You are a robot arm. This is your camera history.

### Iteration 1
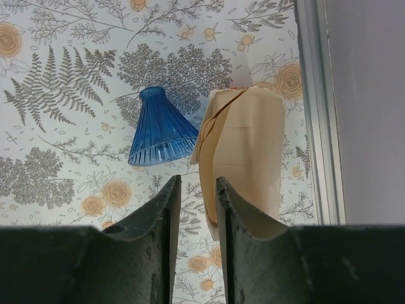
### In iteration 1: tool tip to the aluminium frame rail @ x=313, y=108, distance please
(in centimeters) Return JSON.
{"answer_cm": 26.1}


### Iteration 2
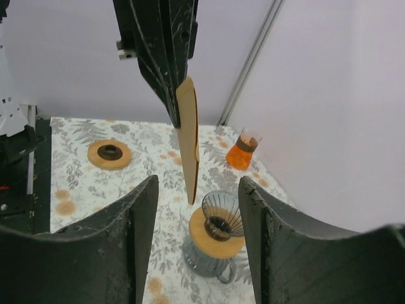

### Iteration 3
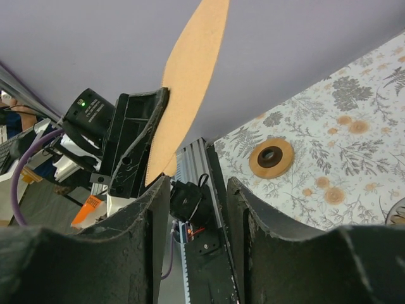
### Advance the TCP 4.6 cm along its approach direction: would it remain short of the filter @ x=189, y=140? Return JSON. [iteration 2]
{"answer": true}


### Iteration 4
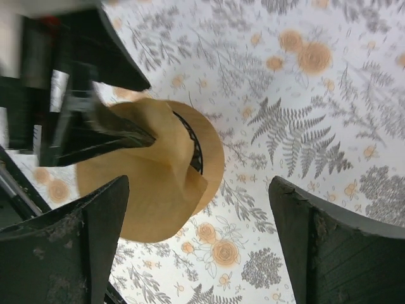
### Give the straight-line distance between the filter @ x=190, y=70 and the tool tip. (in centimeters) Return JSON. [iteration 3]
{"answer_cm": 7.0}

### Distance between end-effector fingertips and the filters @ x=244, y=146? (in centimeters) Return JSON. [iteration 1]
{"answer_cm": 6.7}

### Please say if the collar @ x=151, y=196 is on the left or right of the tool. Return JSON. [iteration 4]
{"answer": "left"}

